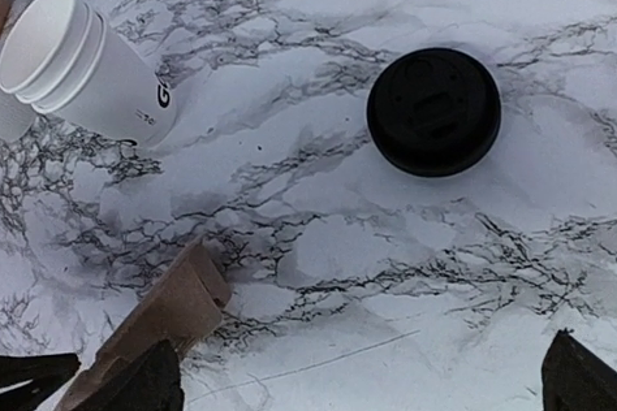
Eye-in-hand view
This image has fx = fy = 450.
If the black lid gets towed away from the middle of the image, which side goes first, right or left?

Right.

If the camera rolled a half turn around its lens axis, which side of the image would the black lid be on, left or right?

Left.

